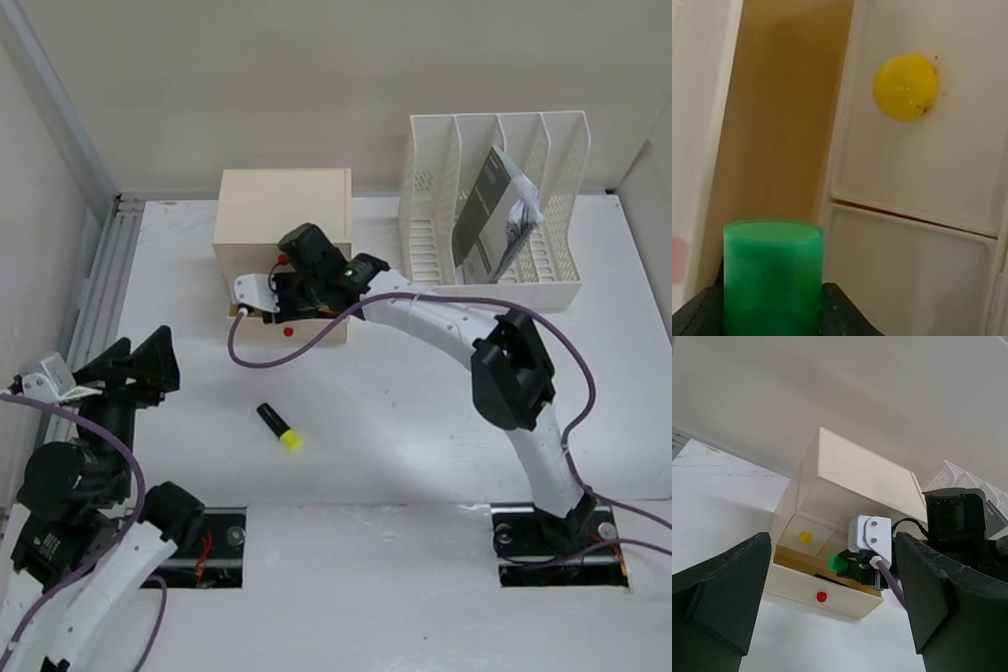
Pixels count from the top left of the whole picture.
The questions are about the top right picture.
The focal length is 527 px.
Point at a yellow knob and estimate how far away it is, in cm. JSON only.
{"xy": [906, 87], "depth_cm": 14.8}
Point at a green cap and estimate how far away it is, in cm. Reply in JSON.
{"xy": [772, 286], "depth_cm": 12.8}
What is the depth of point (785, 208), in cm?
26.8
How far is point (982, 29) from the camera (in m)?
0.133
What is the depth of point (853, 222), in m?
0.175
